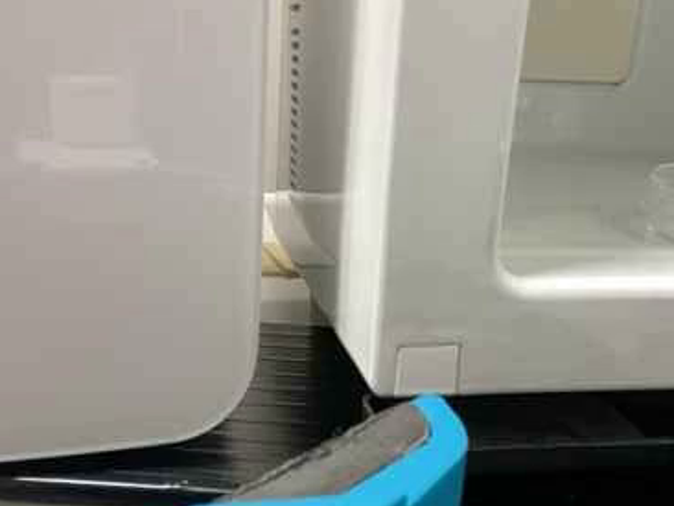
> Work out how far the point at 13,381 is from the camera's viewpoint. Report lengths in millimetres.
260mm.
> Which of the point at 345,207 and the point at 80,2 is at the front, depth-wise?
The point at 80,2.
> What is the true 3D distance from the point at 26,243 to the point at 41,214? Report lengths in millimetres.
10mm.
> The point at 369,177 is how far from the camera? Report lengths in millimetres.
245mm.
> Distance of the point at 26,243 from the lens? Report lengths in millimetres.
247mm.
> Distance between the point at 190,229 and the point at 345,207 please
Report lengths in millimetres.
50mm.
> Can you measure the point at 80,2 to the point at 13,381? Report lengths in millimetres.
117mm.
